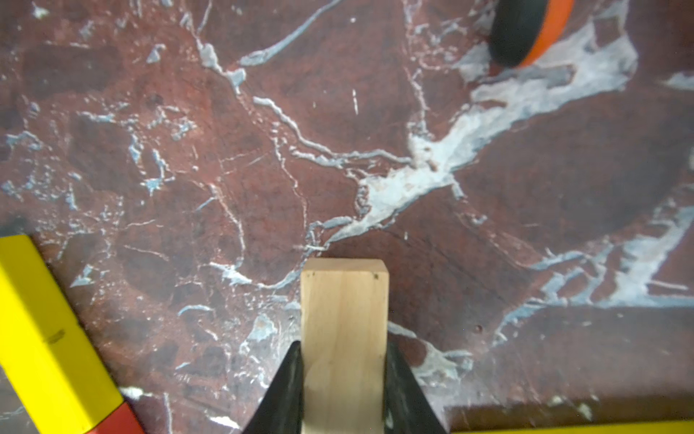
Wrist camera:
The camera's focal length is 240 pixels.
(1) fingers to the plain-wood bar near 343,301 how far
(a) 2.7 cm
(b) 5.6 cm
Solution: a
